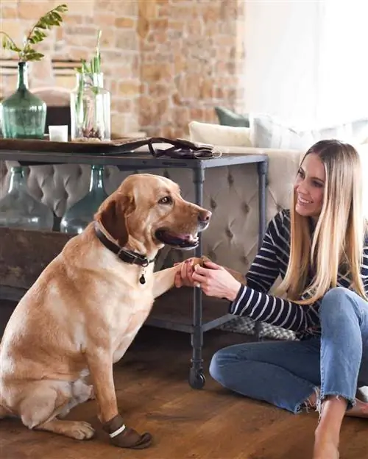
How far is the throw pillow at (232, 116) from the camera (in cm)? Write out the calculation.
Edges: (216, 114), (249, 123)
Real span ≈ 17.6 cm
Span in the image = √((249 − 216)² + (123 − 114)²) = 34 px
Focal length ≈ 750 px
Distance from the camera = focal length × real span ÷ span in the image = 750 × 17.6 ÷ 34 = 388.2 cm
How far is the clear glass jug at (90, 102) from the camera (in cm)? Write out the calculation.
Edges: (90, 73), (92, 138)
Real span ≈ 27.1 cm
Span in the image = √((92 − 90)² + (138 − 73)²) = 65 px
Distance from the camera = focal length × real span ÷ span in the image = 750 × 27.1 ÷ 65 = 312.7 cm
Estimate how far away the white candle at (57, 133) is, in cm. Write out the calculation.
Edges: (48, 133), (68, 133)
Real span ≈ 8.2 cm
Span in the image = 68 − 48 = 20 px
Distance from the camera = focal length × real span ÷ span in the image = 750 × 8.2 ÷ 20 = 307.5 cm
